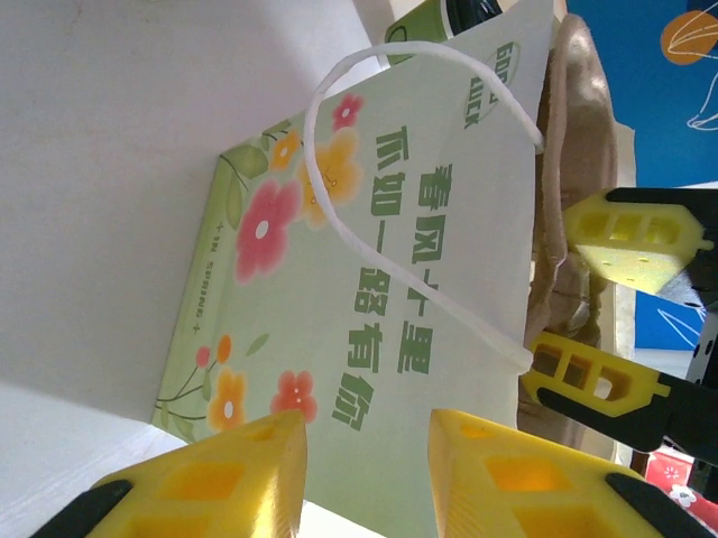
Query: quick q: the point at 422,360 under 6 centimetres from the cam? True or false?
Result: false
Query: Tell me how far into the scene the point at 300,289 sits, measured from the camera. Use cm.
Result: 21 centimetres
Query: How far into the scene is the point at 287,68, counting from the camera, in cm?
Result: 41 centimetres
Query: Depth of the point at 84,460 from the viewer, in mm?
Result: 270 millimetres
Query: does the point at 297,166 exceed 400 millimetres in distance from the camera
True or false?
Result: false
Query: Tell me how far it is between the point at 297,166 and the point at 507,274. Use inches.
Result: 6 inches
